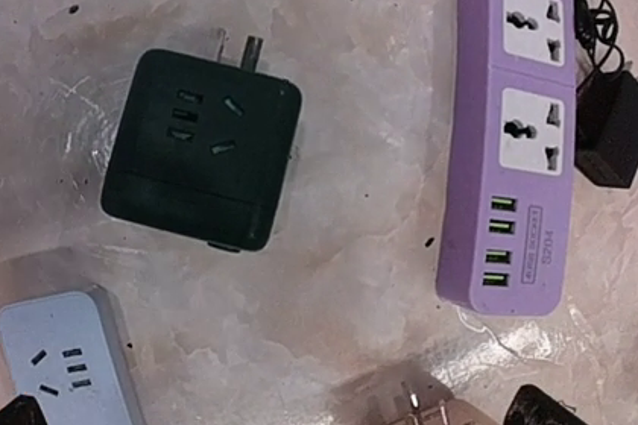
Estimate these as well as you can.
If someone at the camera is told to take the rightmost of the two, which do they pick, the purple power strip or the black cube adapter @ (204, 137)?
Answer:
The purple power strip
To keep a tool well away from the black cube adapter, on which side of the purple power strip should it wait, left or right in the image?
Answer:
Right
